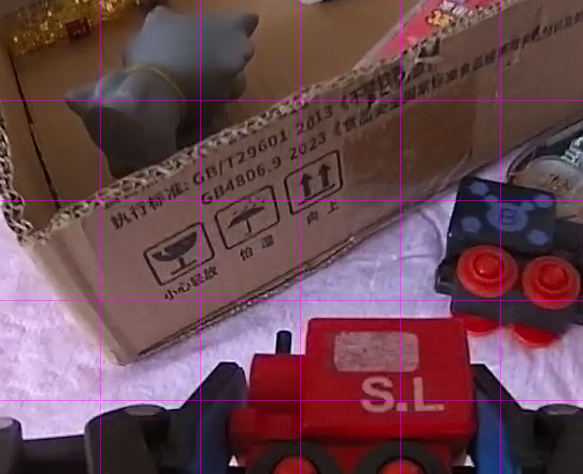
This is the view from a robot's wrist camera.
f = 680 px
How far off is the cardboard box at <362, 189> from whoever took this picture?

around 23.3 cm

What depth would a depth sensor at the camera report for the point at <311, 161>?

around 20.9 cm

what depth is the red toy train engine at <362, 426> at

around 12.1 cm

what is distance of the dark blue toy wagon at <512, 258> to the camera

around 21.6 cm

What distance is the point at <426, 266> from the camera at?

around 24.7 cm

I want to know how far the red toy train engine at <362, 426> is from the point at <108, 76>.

around 16.3 cm

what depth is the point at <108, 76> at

around 23.1 cm

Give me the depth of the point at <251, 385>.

around 13.4 cm

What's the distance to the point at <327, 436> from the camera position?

around 12.2 cm

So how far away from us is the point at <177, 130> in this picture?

around 24.8 cm

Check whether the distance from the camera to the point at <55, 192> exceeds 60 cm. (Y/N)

N

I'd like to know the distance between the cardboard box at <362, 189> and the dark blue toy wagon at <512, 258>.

around 5.7 cm

